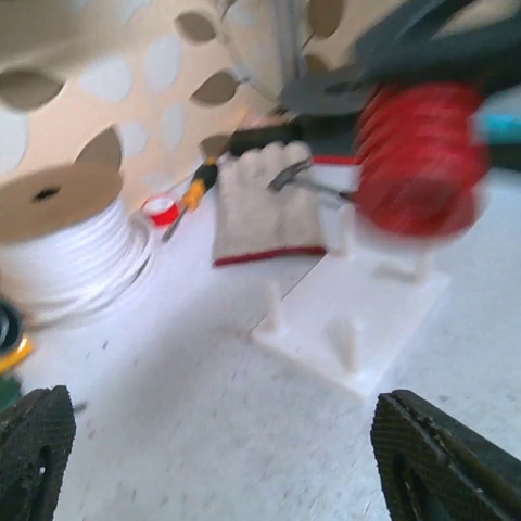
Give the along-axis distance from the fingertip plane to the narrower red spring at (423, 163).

Close to 0.038 meters.

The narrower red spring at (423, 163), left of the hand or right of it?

Going by the photo, right.

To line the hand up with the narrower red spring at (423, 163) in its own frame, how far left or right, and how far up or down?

The gripper should go 0.050 meters to the right and 0.049 meters up.

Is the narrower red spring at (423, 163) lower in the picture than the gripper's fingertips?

No.

